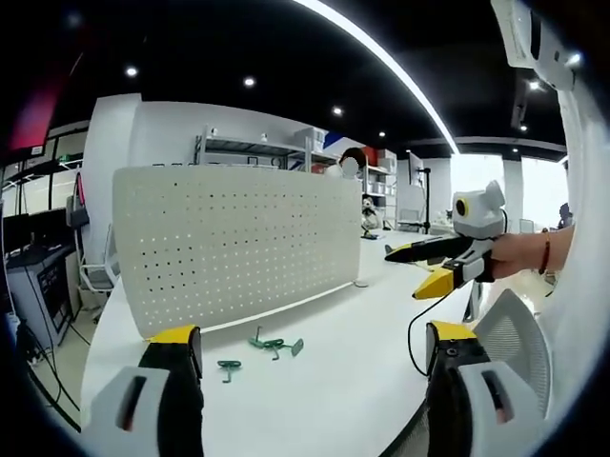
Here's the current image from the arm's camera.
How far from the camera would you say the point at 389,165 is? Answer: 468.9 centimeters
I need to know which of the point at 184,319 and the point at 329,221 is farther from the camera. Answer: the point at 329,221
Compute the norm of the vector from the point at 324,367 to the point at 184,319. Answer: 31.5 centimeters
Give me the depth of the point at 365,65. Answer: 201.2 centimeters
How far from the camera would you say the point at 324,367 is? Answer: 31.0 centimeters
